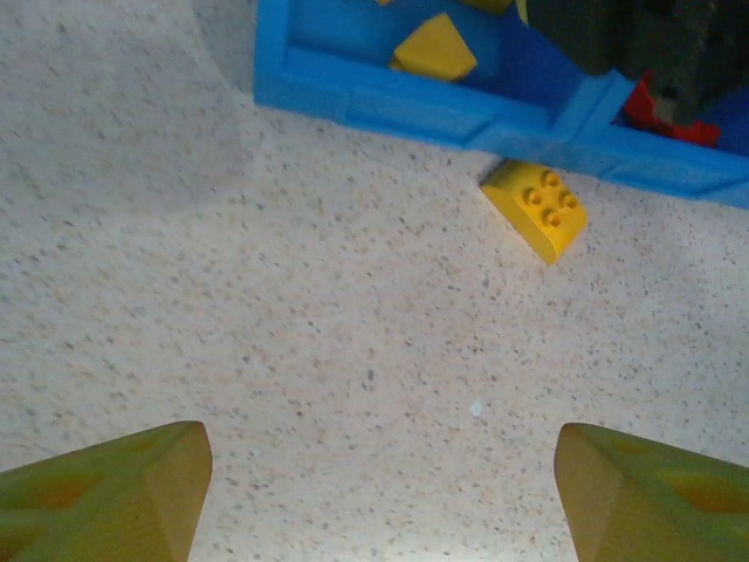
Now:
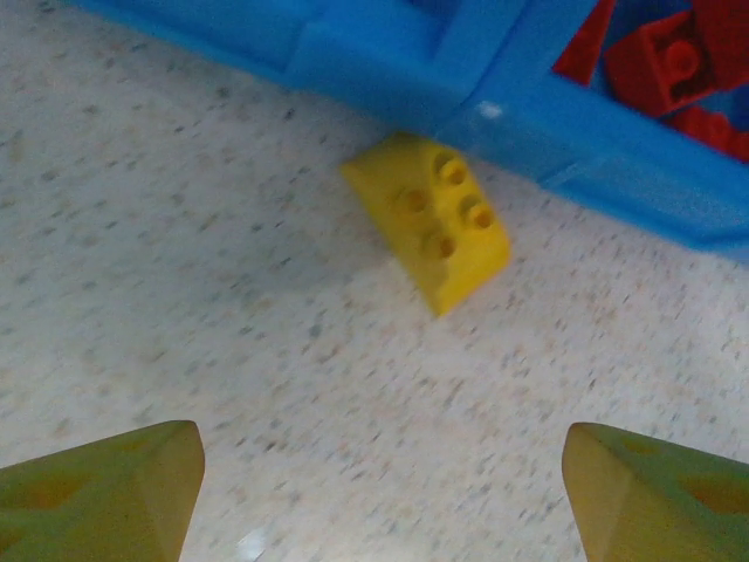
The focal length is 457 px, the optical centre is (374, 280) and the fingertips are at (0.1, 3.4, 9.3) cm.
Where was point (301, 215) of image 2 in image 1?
[465, 218]
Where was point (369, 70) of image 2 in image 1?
[518, 138]
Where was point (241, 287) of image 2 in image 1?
[443, 263]
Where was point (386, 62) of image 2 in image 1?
[529, 135]
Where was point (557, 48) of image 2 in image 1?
[612, 117]
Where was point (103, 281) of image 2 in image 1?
[374, 272]
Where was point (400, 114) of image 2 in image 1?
[517, 152]
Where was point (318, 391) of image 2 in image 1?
[494, 316]
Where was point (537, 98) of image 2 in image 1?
[601, 137]
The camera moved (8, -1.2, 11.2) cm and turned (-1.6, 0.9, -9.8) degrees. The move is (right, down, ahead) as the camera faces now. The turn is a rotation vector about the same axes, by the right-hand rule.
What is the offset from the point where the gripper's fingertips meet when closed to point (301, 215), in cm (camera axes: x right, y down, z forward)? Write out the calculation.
Match in image 1: (465, 218)
Lens distortion: small
Corrected for the turn = (465, 218) rotated by (1.6, -0.9, 9.8) degrees = (468, 221)
Shift in x = 468 - 301 = 167 px
Pixels from centre = 468 - 374 = 94 px
Depth = (focal length * move right - pixels from centre * move ahead) / shift = (457 * 8 - 94 * 11.2) / 167 = (3656 - 1052.8) / 167 = 2603.2 / 167 = 15.6 cm
Right of the camera = (x - centre x) * depth / focal length = (301 - 374) * 15.6 / 457 = -2.5 cm
Down from the camera = (y - centre y) * depth / focal length = (215 - 280) * 15.6 / 457 = -2.2 cm
From the fingertips = (right, down, depth) - fingertips = (-2.5, -2.2, 15.6) - (0.1, 3.4, 9.3) = (-2.6, -5.6, 6.3) cm
Would closing now pinch that exact spot? no
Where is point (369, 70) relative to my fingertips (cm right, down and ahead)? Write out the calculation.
Match in image 1: (518, 138)
Lens distortion: small
Corrected for the turn = (518, 138) rotated by (1.6, -0.9, 9.8) degrees = (535, 151)
Shift in x = 535 - 369 = 166 px
Pixels from centre = 535 - 374 = 161 px
Depth = (focal length * move right - pixels from centre * move ahead) / shift = (457 * 8 - 161 * 11.2) / 166 = (3656 - 1803.2) / 166 = 1852.8 / 166 = 11.2 cm
Right of the camera = (x - centre x) * depth / focal length = (369 - 374) * 11.2 / 457 = -0.1 cm
Down from the camera = (y - centre y) * depth / focal length = (70 - 280) * 11.2 / 457 = -5.1 cm
From the fingertips = (right, down, depth) - fingertips = (-0.1, -5.1, 11.2) - (0.1, 3.4, 9.3) = (-0.2, -8.5, 1.9) cm
Would closing now pinch that exact spot? no
